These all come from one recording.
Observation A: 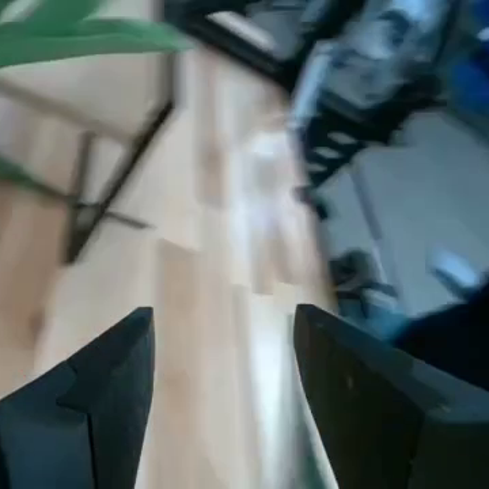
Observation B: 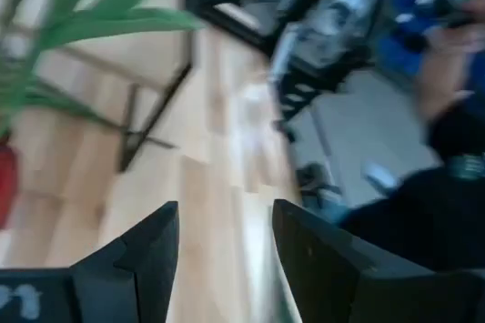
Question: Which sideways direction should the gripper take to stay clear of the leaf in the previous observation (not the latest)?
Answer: Right.

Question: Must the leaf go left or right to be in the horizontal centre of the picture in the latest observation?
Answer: Right.

